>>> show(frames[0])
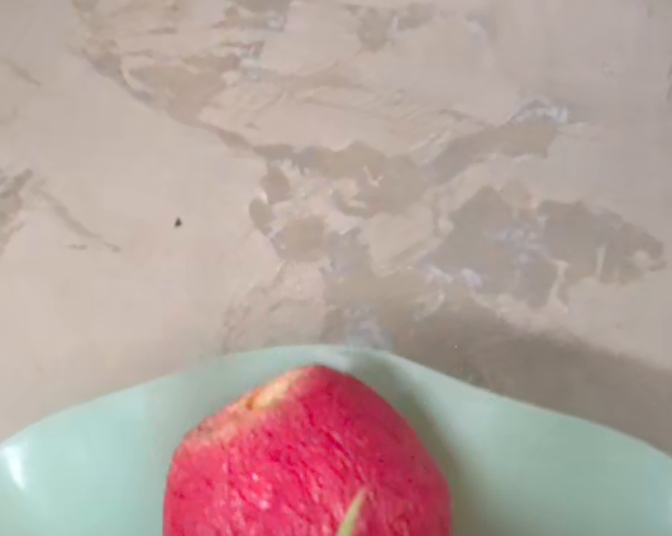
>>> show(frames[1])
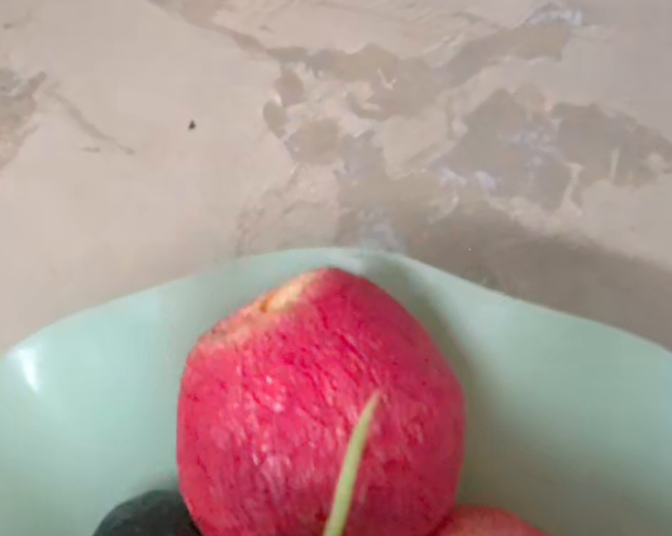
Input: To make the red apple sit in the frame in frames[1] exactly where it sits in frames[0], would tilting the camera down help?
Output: No.
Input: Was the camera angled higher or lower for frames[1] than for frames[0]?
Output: Lower.
